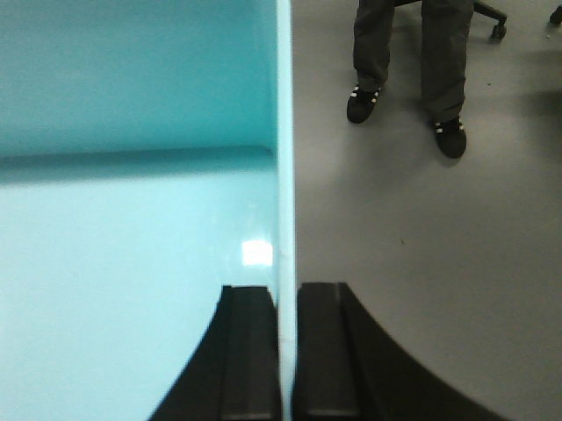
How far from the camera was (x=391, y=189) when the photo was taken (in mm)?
1462

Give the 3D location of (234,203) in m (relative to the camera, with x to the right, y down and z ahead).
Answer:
(-0.028, 0.005, 0.257)

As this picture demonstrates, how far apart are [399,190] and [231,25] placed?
1.311 meters

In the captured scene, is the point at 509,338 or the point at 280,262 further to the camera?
the point at 509,338

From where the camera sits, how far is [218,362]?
0.086m

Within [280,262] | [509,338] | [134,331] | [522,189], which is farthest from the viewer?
[522,189]

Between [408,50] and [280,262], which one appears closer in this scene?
[280,262]

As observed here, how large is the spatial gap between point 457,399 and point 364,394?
15mm

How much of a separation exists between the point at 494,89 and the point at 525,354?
103.2cm

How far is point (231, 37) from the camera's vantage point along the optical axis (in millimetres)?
219

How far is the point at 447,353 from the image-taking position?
45.82 inches

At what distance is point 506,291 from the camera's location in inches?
49.34

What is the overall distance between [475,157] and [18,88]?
1526 mm

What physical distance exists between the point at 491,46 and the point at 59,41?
6.540ft

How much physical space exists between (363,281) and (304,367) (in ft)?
4.027

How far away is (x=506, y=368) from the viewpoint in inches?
45.05

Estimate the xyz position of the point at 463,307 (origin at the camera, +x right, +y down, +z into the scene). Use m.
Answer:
(0.510, 0.312, 1.226)

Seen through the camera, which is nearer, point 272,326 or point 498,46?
point 272,326

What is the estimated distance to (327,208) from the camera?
1.417m

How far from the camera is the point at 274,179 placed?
28.5cm

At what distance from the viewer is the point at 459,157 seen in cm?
152.4

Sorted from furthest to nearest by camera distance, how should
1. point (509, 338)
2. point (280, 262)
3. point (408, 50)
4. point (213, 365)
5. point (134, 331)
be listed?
point (408, 50)
point (509, 338)
point (134, 331)
point (280, 262)
point (213, 365)

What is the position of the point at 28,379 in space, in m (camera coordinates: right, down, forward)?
(-0.131, 0.095, 0.227)
